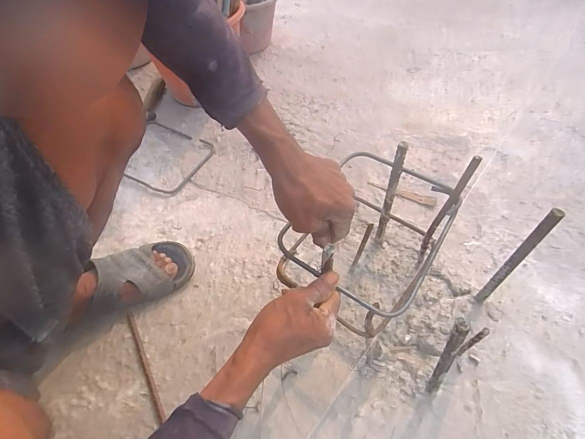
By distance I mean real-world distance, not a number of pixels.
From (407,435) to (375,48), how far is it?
3.573 ft

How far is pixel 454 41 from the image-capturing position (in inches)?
44.52

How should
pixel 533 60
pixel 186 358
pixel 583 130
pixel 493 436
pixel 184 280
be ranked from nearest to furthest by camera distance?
1. pixel 493 436
2. pixel 186 358
3. pixel 184 280
4. pixel 583 130
5. pixel 533 60

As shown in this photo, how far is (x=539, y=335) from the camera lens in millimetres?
526

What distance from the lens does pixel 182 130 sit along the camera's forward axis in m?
0.912

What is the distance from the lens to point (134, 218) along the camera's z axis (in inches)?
28.73

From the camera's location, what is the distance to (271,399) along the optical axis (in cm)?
49.3

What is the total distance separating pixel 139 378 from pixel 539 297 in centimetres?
67.9

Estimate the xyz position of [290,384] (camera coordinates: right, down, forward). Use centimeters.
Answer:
(-0.3, 25.2, 50.3)

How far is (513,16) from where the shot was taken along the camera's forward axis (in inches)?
46.79

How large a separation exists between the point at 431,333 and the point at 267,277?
0.965ft

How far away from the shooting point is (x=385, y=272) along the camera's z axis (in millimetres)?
603

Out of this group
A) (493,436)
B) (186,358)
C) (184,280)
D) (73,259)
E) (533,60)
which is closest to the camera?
(73,259)

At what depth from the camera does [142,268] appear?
588 millimetres

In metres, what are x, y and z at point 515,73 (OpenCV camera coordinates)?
(0.706, -0.462, 1.042)

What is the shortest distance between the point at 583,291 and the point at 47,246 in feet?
2.590

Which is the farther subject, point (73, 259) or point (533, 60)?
point (533, 60)

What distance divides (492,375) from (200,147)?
2.535ft

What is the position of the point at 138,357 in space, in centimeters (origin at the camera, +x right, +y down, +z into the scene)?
(-25.1, 22.5, 53.7)

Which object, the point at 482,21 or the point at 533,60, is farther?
the point at 482,21

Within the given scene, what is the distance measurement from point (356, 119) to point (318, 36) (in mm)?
510

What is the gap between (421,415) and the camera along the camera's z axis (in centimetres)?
46.6

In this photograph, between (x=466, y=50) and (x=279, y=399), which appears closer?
(x=279, y=399)
